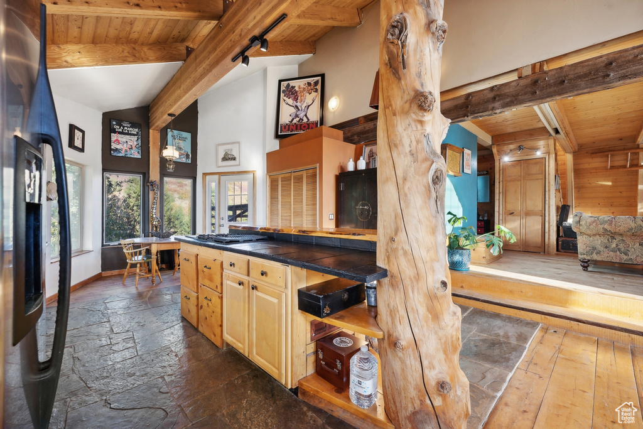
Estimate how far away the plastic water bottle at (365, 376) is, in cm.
159.9
